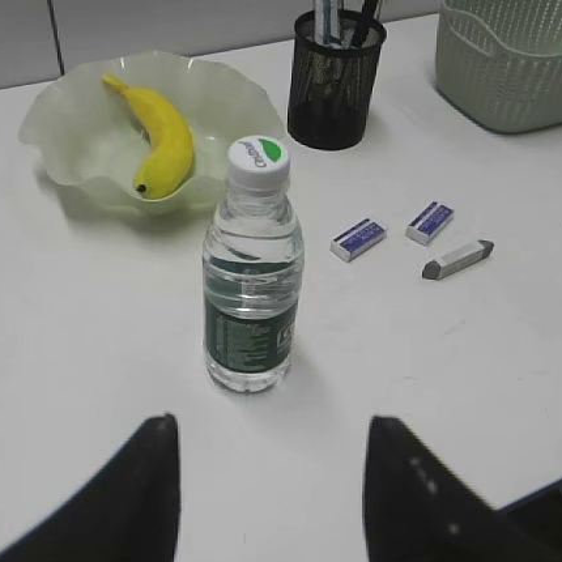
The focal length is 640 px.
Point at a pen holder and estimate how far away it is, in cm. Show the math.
Pixel: (332, 79)
Endpoints: (292, 76), (372, 82)
Size in the image = sqrt((372 - 292)**2 + (82 - 76)**2) = 80 px
Actual size ~ 7.3 cm
Depth = focal length * actual size / size in the image = 640 * 7.3 / 80 = 58.4 cm
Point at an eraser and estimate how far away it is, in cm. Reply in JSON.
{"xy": [358, 238], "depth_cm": 51.3}
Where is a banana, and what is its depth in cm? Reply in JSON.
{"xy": [167, 166], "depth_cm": 50.9}
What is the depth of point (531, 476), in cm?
39.1
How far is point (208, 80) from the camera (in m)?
0.610
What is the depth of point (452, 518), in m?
0.083
